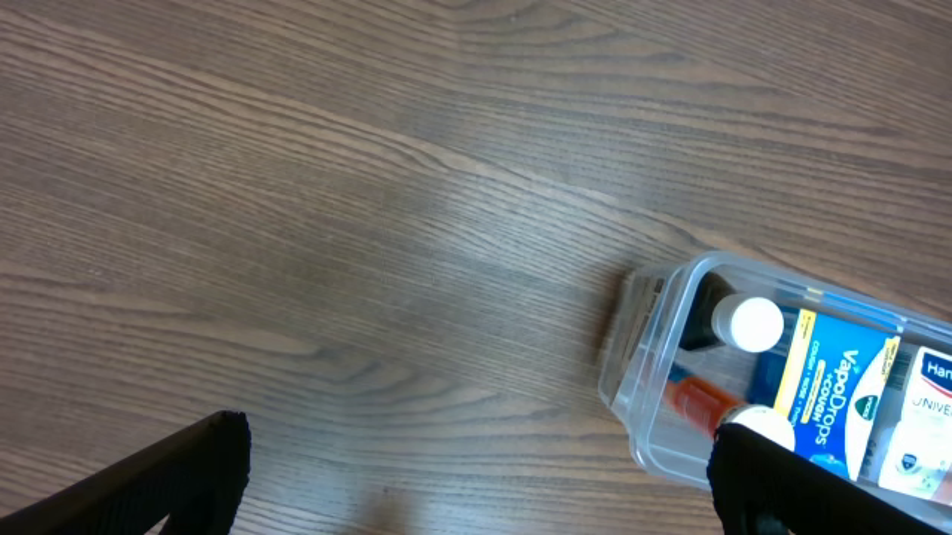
is the gripper right of the container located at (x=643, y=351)
Yes or no? no
Hey, is the white cap located at (x=748, y=317) within 0.12 metres of your fingertips right now? Yes or no? no
what's the forward distance to the container from the fingertips along the tool axis
(Unit: m) approx. 0.163 metres
